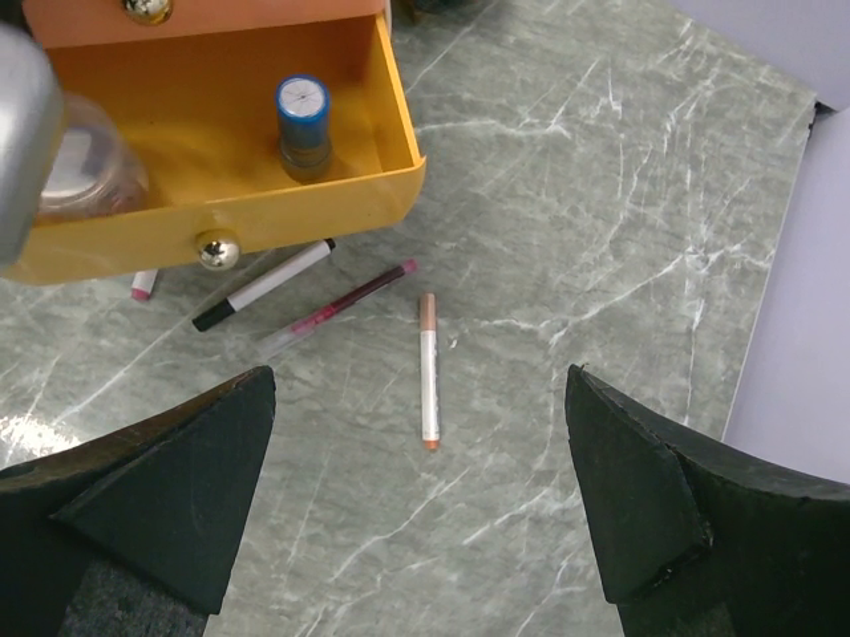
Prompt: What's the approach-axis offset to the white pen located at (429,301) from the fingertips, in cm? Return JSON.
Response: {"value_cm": 20.1}

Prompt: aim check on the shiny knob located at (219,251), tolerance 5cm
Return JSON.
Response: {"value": false}

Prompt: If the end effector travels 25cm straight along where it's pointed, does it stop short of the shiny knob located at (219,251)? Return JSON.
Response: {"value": false}

